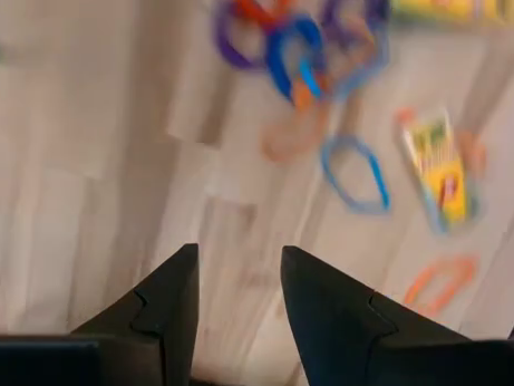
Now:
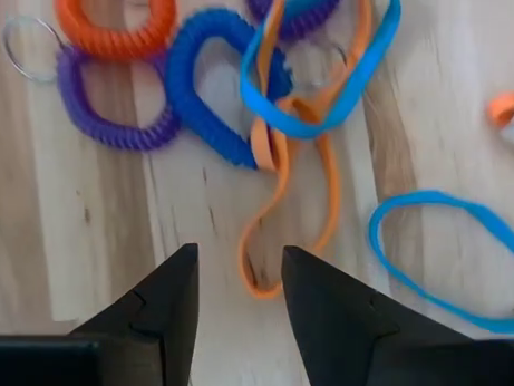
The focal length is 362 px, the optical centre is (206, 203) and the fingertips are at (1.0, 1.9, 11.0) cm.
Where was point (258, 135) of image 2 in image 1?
[298, 87]
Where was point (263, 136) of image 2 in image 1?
[301, 91]
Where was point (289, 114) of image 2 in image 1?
[315, 84]
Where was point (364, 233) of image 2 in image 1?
[321, 152]
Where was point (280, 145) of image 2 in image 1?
[306, 97]
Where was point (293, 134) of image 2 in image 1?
[314, 94]
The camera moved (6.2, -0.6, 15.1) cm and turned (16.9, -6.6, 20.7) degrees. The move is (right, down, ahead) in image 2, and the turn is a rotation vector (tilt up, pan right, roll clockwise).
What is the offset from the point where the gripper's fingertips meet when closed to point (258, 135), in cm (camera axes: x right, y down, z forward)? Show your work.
Match in image 1: (298, 87)
Lens distortion: small
Corrected for the turn = (298, 87) rotated by (-16.9, 6.6, -20.7) degrees = (309, 163)
Shift in x = 309 - 258 = 51 px
Pixels from centre = 309 - 206 = 103 px
Depth = (focal length × move right - pixels from centre × move ahead) / shift = (362 × 6.2 - 103 × 15.1) / 51 = (2244.4 - 1555.3) / 51 = 689.1 / 51 = 13.5 cm
Right of the camera = (x - centre x) × depth / focal length = (258 - 206) × 13.5 / 362 = 1.9 cm
Down from the camera = (y - centre y) × depth / focal length = (135 - 203) × 13.5 / 362 = -2.5 cm
Offset = (right, down, depth) - fingertips = (1.9, -2.5, 13.5) - (1.0, 1.9, 11.0) = (0.9, -4.4, 2.5) cm
Is that point where the fingertips would close? no
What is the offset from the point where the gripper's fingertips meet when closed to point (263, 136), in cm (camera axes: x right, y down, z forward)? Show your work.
Match in image 1: (301, 91)
Lens distortion: small
Corrected for the turn = (301, 91) rotated by (-16.9, 6.6, -20.7) degrees = (313, 165)
Shift in x = 313 - 263 = 50 px
Pixels from centre = 313 - 206 = 107 px
Depth = (focal length × move right - pixels from centre × move ahead) / shift = (362 × 6.2 - 107 × 15.1) / 50 = (2244.4 - 1615.7) / 50 = 628.7 / 50 = 12.6 cm
Right of the camera = (x - centre x) × depth / focal length = (263 - 206) × 12.6 / 362 = 2.0 cm
Down from the camera = (y - centre y) × depth / focal length = (136 - 203) × 12.6 / 362 = -2.3 cm
Offset = (right, down, depth) - fingertips = (2.0, -2.3, 12.6) - (1.0, 1.9, 11.0) = (1.0, -4.2, 1.6) cm
Is that point where the fingertips would close? no
